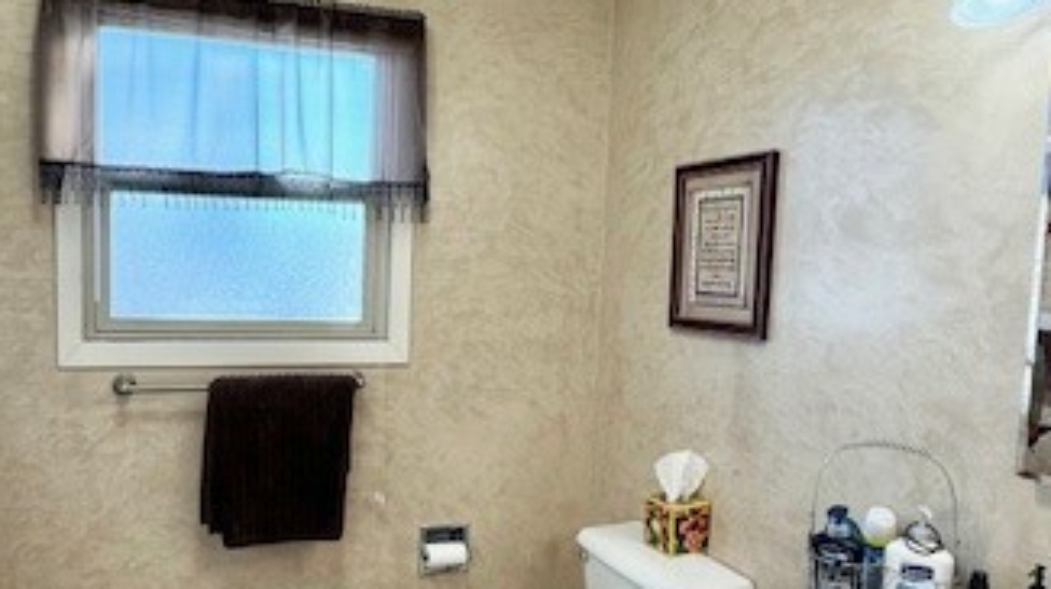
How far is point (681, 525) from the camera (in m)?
1.965
